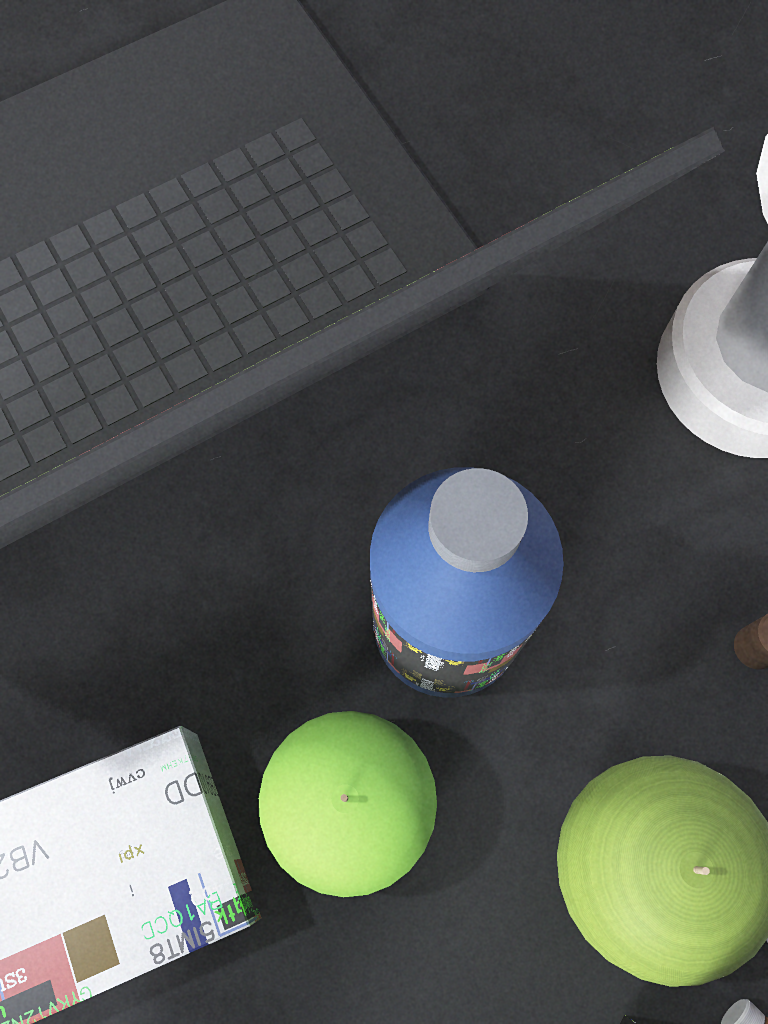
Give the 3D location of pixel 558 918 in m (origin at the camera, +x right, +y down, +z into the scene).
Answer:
(0.074, 0.172, 0.407)

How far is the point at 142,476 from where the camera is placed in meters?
0.47

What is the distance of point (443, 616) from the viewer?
12.69 inches

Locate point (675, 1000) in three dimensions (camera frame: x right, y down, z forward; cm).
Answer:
(12.0, 20.1, 39.7)

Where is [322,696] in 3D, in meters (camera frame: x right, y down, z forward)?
(-0.028, 0.084, 0.437)

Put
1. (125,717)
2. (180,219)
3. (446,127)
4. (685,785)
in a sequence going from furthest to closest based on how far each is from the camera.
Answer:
1. (446,127)
2. (180,219)
3. (125,717)
4. (685,785)

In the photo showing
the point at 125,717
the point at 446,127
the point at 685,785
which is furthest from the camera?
the point at 446,127

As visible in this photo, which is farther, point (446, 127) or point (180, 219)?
point (446, 127)

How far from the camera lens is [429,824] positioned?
37.6 cm

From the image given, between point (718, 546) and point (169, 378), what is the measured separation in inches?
10.92

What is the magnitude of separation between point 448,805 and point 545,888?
0.05 metres

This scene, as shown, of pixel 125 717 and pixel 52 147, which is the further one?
pixel 52 147

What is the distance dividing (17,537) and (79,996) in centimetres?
20.3

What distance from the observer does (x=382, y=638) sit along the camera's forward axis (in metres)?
0.40

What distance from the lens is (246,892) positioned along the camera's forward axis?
0.40 metres

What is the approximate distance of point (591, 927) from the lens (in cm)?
35.8

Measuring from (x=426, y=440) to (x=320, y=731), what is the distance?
16.3 centimetres

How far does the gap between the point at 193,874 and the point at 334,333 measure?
22.8 centimetres

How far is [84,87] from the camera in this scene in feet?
1.74

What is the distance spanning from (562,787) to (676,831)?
83mm

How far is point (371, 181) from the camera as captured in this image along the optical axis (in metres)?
0.51

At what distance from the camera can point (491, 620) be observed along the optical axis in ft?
1.06
